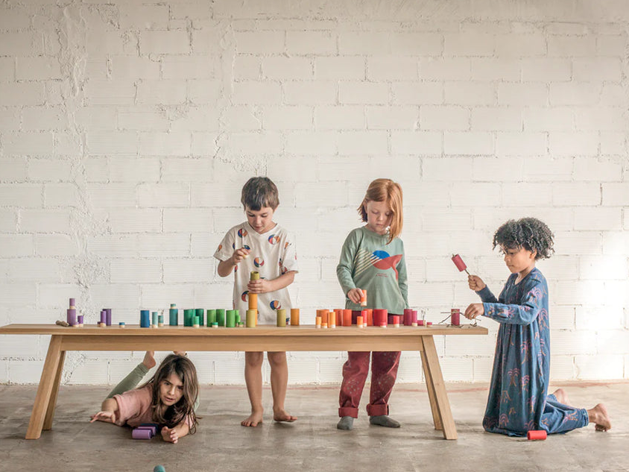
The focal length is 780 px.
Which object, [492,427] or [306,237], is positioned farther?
[306,237]

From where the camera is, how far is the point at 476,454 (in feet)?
11.3

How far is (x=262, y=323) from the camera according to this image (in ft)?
13.2

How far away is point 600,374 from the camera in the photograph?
5539 mm

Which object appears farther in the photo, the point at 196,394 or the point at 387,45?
the point at 387,45

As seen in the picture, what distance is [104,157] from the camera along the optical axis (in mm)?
5319

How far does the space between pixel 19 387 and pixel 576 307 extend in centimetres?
385

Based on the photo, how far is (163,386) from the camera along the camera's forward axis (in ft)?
12.3

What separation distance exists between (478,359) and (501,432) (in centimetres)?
165

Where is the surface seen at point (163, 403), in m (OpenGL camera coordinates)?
(-0.74, -0.82, -3.79)

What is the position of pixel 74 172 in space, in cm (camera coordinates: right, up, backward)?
(-164, 43, -530)

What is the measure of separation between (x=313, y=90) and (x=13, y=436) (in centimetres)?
298

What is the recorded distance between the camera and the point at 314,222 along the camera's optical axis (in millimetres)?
5389

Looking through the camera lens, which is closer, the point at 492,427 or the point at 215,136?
the point at 492,427

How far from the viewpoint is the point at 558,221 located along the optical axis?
218 inches

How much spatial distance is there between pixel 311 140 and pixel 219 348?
2.16 meters

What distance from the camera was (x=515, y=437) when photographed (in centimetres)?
379

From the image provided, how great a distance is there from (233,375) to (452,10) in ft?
9.73

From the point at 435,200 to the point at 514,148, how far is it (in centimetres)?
67

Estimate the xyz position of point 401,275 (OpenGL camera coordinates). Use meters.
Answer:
(0.46, -0.21, -4.16)

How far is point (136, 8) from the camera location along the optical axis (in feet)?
17.6
